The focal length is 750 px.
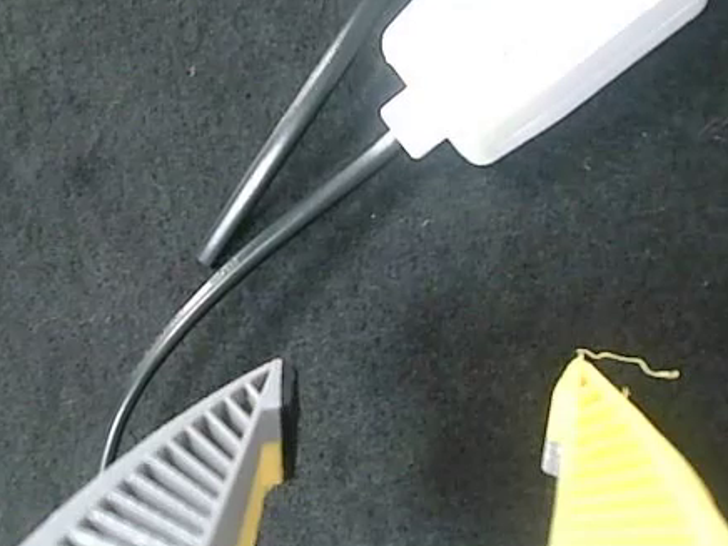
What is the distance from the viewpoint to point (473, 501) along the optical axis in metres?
0.136

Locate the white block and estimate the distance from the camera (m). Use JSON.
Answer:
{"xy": [545, 12], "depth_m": 0.124}

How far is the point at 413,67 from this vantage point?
132mm

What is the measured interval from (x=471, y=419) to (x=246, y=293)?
53 mm

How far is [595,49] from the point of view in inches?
4.84

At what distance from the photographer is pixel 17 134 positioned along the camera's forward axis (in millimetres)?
186

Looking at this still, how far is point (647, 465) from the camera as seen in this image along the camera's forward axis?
0.104 metres

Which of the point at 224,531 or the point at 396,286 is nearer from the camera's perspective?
the point at 224,531

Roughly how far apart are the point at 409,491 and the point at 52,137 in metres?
0.119

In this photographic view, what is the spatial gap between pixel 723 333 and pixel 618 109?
0.139ft

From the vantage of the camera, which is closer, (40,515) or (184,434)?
(184,434)

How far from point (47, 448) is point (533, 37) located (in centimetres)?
13.5

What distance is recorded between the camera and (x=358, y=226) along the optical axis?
0.150 m

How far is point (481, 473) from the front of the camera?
0.136m

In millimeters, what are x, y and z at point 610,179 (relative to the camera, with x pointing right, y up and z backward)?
(43, 16, -135)

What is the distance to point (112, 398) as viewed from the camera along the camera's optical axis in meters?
0.166

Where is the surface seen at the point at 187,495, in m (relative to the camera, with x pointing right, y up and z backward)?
(-0.022, -0.028, -0.093)

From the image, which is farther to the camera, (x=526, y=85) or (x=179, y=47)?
(x=179, y=47)
